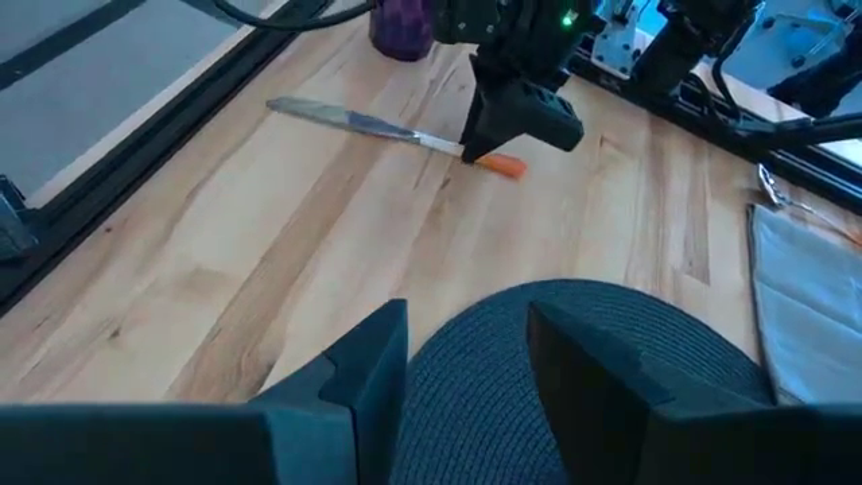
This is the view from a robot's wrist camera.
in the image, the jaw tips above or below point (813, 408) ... above
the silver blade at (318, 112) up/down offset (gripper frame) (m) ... up: 0.04
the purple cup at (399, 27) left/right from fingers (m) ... left: 0.04
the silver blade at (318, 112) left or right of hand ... left
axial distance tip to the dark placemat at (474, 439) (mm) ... 110
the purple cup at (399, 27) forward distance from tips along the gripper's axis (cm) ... 34
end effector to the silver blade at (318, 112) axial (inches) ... 11
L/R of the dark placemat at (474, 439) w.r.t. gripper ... right
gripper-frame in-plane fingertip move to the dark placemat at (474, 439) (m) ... right: 0.01, down: 0.14
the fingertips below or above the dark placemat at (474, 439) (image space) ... above
